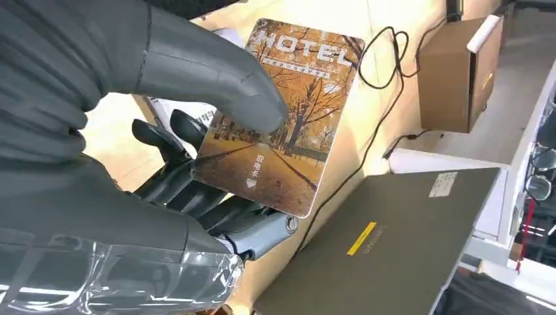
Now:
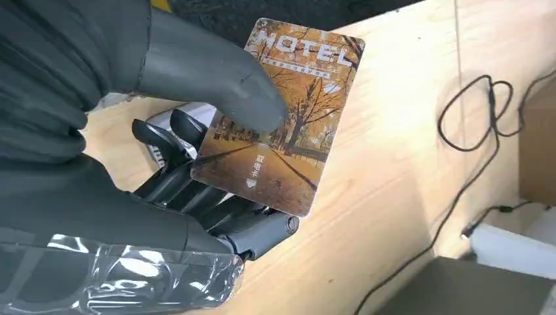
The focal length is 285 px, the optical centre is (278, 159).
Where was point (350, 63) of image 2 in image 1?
moved
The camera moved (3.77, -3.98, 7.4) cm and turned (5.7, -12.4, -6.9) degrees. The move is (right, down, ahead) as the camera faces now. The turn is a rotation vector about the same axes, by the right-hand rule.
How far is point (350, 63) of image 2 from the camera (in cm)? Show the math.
In image 1: it moved, so can't triangulate
Depth ≈ 12.9 cm
